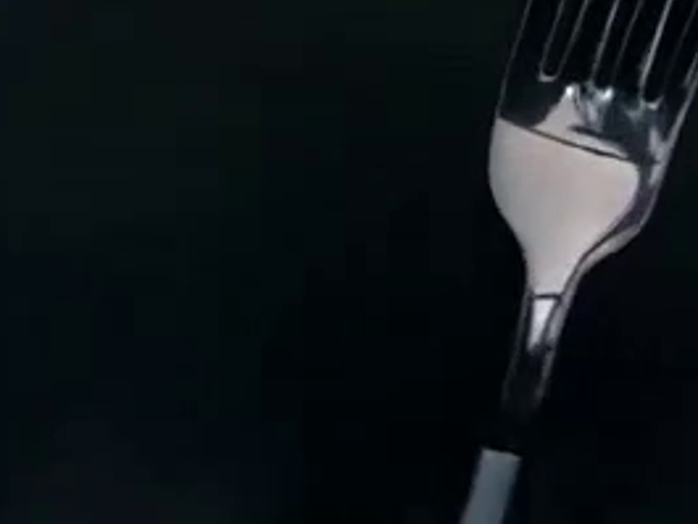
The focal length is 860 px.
How far off is the point at (691, 190) from whoever took this picture?
[a] 109 mm
[b] 341 mm
[c] 159 mm
[d] 233 mm
Answer:
a
Estimate, in the real 3D scene, the distance from the fork at (559, 201) to the point at (327, 46).
[a] 66 mm
[b] 10 mm
[c] 19 mm
[d] 35 mm
Answer:
d
how far is it the point at (691, 190) to the point at (119, 396)
[a] 80 mm
[b] 30 mm
[c] 49 mm
Answer:
a
What's the camera's distance to the fork at (559, 201)?
[a] 109 mm
[b] 50 mm
[c] 34 mm
[d] 74 mm
Answer:
a
Let me know the depth of the point at (309, 98).
[a] 234 mm
[b] 109 mm
[c] 501 mm
[d] 51 mm
Answer:
b
How far does the point at (175, 367) lie from the point of view of this shot?
[a] 114 mm
[b] 57 mm
Answer:
a
